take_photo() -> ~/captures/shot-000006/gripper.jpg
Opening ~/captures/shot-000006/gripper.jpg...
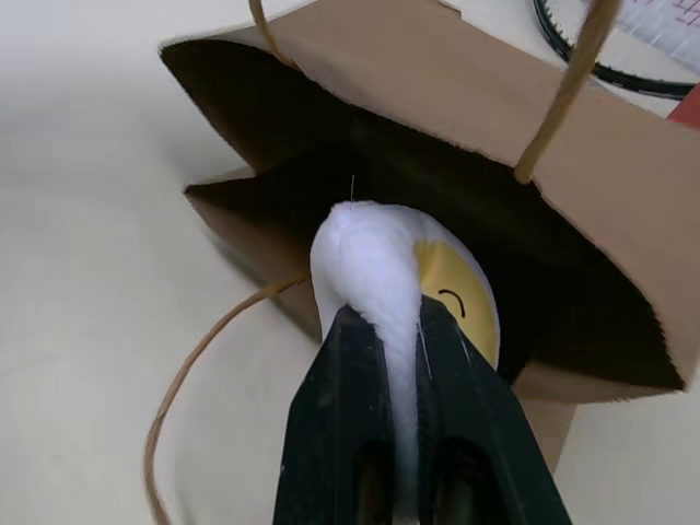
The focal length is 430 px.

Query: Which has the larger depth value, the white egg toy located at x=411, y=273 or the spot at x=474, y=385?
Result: the white egg toy located at x=411, y=273
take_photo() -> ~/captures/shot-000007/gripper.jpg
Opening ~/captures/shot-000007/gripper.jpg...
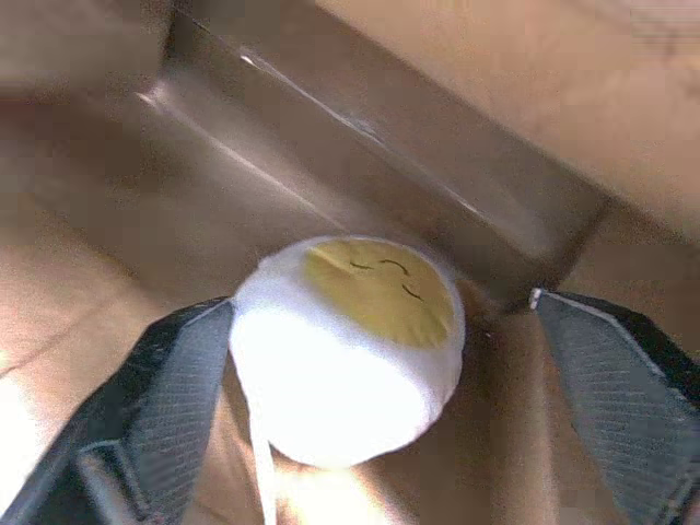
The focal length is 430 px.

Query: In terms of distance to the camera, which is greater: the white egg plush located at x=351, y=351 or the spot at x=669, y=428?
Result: the white egg plush located at x=351, y=351
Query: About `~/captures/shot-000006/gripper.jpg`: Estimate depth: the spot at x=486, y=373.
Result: 2.5 in
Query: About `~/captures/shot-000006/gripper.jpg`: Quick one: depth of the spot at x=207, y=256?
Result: 8.7 in
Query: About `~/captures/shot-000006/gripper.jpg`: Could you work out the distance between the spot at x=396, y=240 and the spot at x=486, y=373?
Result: 1.4 in
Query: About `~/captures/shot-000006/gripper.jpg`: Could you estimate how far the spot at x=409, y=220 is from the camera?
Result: 4.2 in
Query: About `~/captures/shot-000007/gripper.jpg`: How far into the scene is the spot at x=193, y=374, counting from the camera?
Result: 3.2 in
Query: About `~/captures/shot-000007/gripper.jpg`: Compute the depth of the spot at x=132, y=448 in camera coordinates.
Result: 2.4 in
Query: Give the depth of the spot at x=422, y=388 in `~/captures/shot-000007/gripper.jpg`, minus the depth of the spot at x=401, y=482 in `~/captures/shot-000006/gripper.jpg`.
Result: 1.4 in
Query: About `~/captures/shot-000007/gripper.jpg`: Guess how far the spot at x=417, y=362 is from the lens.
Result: 3.9 in
